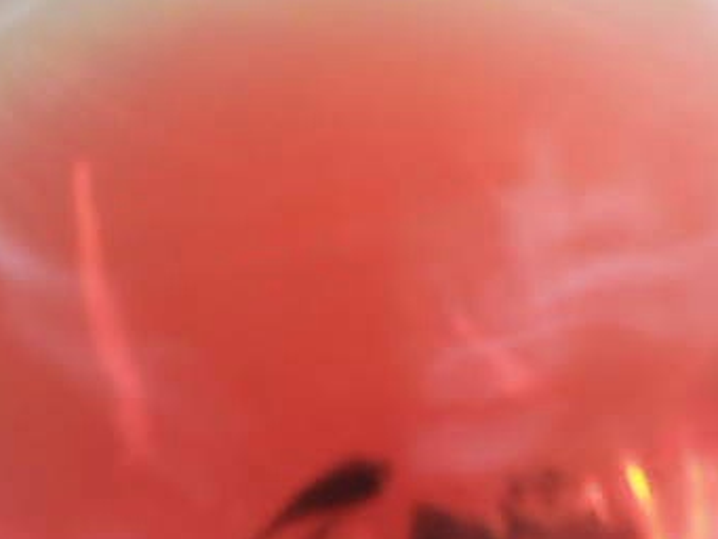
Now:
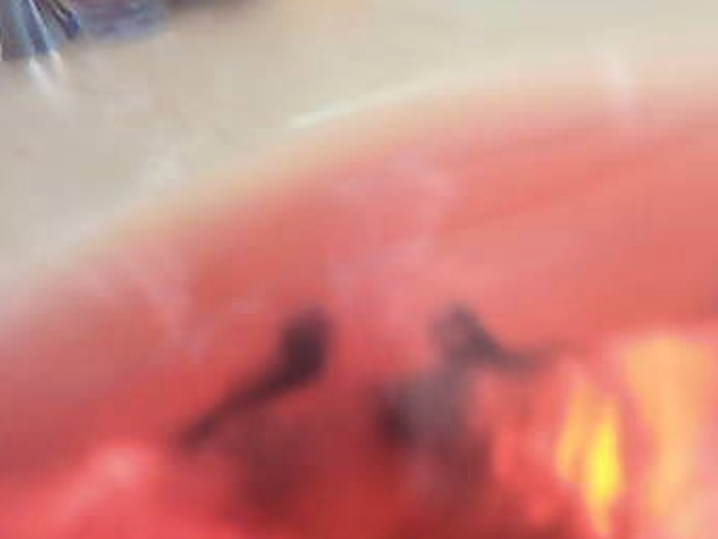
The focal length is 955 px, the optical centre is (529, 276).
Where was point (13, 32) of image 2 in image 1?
out of view
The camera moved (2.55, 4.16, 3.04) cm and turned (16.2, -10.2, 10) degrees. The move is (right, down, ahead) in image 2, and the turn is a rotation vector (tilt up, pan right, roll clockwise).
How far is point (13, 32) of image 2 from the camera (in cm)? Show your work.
Same point in image 1: out of view, so can't triangulate
Estimated depth ≈ 77.1 cm
